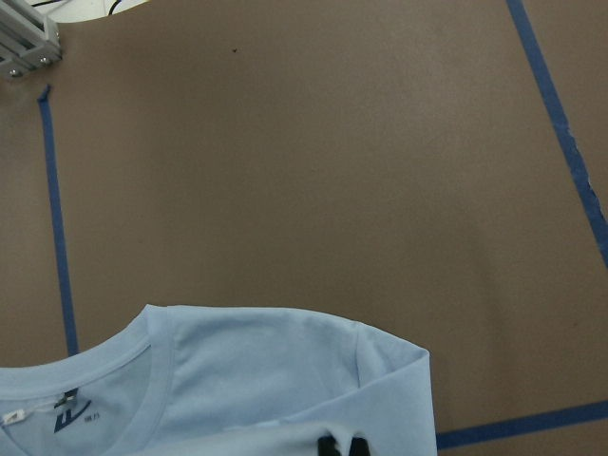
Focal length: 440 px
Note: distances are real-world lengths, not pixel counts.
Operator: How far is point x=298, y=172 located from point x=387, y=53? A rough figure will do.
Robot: Approx. 11 cm.
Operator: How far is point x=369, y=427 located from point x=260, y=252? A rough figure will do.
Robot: Approx. 14 cm.
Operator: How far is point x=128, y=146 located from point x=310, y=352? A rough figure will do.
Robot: Approx. 23 cm.
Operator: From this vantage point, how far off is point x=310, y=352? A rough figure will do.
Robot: Approx. 31 cm.
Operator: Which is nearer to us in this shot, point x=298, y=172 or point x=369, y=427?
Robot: Point x=369, y=427.
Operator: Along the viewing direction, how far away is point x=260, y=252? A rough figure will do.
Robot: Approx. 33 cm.
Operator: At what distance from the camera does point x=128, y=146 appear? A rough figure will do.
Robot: Approx. 38 cm.
